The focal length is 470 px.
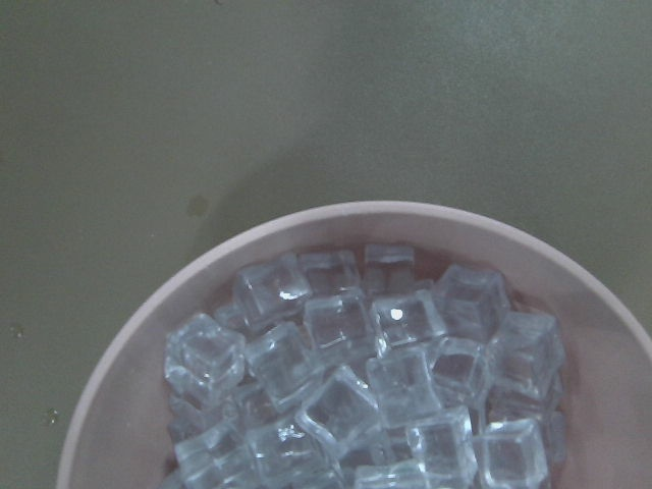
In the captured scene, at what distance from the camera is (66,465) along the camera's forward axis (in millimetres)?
143

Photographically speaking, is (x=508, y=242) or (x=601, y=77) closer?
(x=508, y=242)

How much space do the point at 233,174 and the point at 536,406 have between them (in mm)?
172

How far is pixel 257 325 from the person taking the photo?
183mm

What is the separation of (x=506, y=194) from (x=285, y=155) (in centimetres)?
11.5

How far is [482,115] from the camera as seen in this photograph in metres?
0.241

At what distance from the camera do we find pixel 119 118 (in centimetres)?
23.9

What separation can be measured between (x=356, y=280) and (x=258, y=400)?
0.198 feet

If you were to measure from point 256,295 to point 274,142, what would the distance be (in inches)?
3.63

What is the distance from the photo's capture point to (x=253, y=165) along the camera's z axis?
0.240 metres

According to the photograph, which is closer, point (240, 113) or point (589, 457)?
point (589, 457)

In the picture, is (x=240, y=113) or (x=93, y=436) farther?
(x=240, y=113)

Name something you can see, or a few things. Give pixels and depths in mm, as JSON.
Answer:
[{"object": "pink bowl", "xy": [133, 346], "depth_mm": 153}, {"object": "ice", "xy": [357, 377], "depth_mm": 179}]

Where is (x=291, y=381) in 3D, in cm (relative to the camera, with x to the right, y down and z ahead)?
(-1.4, 5.3, 18.2)

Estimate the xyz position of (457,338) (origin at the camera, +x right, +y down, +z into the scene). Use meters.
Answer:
(0.051, 0.037, 0.183)

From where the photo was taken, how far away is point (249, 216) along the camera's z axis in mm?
241

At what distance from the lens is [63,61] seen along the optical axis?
0.238 meters

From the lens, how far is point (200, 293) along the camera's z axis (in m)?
0.171
